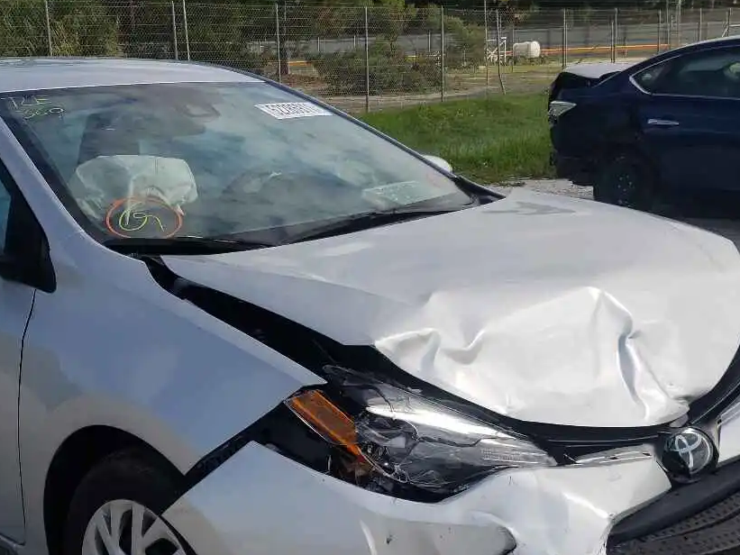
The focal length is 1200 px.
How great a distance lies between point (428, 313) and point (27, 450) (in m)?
1.15

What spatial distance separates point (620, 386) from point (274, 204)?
4.06 feet

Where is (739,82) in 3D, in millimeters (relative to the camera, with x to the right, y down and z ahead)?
(2838, -1494, 9568)

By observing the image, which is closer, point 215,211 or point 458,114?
point 215,211

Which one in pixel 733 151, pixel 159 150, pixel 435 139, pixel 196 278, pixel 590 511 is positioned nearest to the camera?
pixel 590 511

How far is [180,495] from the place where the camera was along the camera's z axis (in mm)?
2612

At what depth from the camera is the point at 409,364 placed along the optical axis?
8.52 feet

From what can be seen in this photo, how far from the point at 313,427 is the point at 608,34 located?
116 feet

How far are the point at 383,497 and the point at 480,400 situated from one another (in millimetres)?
330

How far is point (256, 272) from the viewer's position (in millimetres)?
2959

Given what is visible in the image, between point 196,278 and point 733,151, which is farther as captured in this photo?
point 733,151

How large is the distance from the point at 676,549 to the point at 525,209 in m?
1.52

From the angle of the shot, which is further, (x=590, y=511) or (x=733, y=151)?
(x=733, y=151)

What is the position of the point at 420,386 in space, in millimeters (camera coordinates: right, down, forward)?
(107, 233, 2580)

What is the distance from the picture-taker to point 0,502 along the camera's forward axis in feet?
10.7

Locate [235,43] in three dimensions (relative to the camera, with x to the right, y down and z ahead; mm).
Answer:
(-2457, -4250, 22080)

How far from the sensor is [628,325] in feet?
9.53

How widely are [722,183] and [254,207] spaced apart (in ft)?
22.2

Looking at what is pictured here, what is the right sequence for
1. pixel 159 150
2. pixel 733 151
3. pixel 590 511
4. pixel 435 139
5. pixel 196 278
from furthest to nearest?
pixel 435 139, pixel 733 151, pixel 159 150, pixel 196 278, pixel 590 511

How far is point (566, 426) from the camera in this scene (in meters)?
2.62

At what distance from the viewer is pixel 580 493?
2.49m

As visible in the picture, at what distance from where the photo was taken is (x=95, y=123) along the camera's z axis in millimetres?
3629

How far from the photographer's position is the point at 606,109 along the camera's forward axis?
33.6 feet
